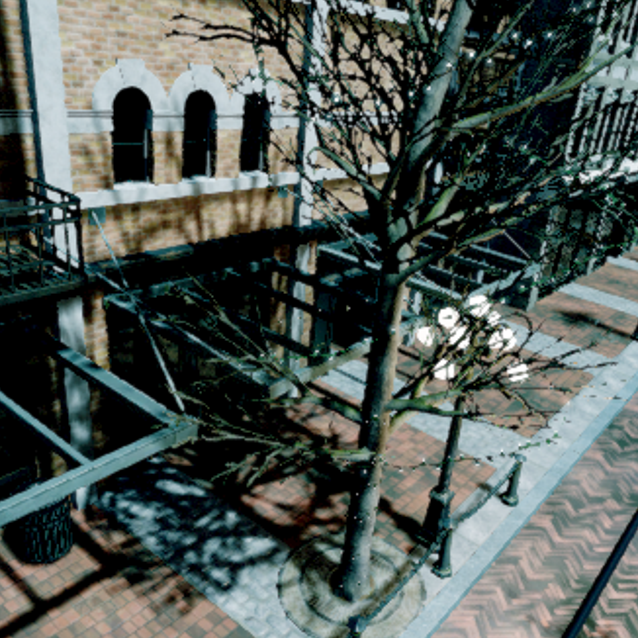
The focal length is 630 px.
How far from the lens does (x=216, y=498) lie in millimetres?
9189

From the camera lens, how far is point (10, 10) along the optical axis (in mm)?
6458

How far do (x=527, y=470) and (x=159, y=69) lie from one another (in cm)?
813

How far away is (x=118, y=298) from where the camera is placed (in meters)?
8.27

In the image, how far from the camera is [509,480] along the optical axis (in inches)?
367

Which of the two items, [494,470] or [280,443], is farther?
[494,470]

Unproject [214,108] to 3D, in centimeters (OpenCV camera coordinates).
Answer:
(-132, -275, 857)

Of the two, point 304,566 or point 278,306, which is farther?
point 278,306

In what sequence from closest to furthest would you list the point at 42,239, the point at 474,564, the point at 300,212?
the point at 42,239, the point at 474,564, the point at 300,212

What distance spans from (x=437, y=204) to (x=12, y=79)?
4.39m

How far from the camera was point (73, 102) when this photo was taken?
23.5ft

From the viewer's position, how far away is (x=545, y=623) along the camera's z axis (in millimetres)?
7541

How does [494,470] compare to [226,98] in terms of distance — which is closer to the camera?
[226,98]

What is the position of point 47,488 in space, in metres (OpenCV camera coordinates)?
(-1.99, 1.28, 4.88)

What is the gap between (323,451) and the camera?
5.56 meters

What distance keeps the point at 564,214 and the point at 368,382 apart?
13347 millimetres

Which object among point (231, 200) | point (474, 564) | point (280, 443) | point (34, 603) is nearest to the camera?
point (280, 443)

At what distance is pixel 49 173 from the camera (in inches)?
278

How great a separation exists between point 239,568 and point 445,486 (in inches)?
112

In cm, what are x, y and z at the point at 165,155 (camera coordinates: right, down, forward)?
(-188, -203, 822)

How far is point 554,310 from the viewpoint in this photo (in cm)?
1746

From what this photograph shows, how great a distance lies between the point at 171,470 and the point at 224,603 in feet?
8.89

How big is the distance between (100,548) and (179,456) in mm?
2075
